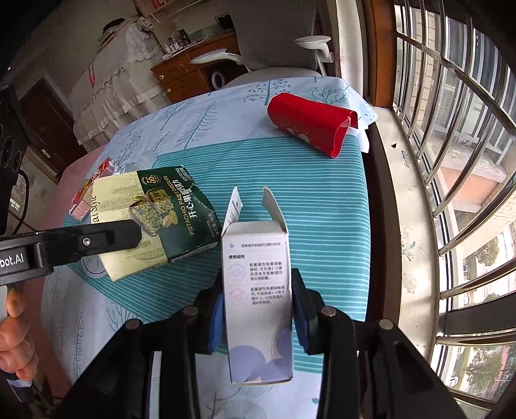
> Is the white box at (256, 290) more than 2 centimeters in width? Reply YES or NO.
YES
